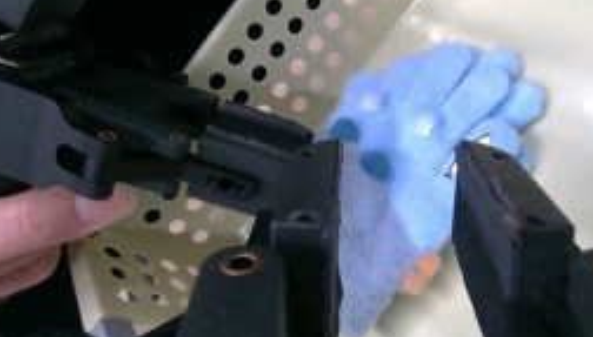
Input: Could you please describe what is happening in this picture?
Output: Black gripper jaws are positioned around a fuzzy blue and grey item in a pale container with holes in its side. Another black mechanical part is on the left, with part of a person's hand below it.
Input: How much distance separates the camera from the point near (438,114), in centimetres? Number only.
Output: 21.6
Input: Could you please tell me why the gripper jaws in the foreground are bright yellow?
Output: The gripper jaws in the foreground are actually black, not bright yellow.
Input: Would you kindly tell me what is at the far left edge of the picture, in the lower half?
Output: Part of a person's hand
